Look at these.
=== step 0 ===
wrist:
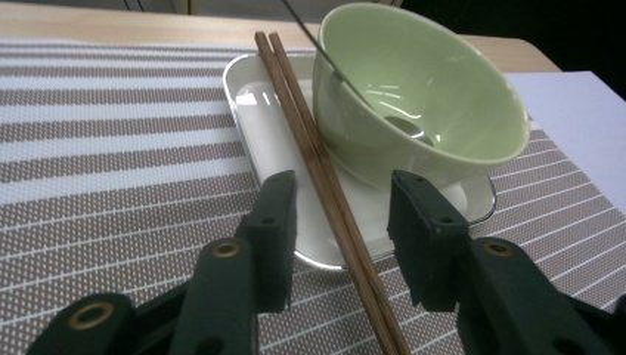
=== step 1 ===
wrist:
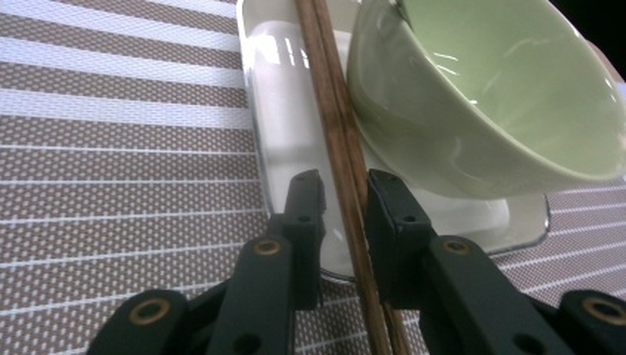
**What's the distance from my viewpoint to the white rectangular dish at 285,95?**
15.4cm.

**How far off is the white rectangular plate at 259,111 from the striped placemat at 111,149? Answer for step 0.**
8.6cm.

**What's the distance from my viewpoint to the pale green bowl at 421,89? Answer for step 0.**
22.1cm.

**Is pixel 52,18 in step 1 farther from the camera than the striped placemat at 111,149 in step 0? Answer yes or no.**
No.

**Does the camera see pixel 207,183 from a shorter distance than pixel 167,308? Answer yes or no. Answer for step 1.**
No.

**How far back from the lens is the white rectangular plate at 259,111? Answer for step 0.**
20.7cm.

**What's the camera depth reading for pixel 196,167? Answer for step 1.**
12.4cm.

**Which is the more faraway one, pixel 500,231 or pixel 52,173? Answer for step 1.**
Pixel 500,231.

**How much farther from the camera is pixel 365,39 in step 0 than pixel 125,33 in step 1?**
6.1cm.

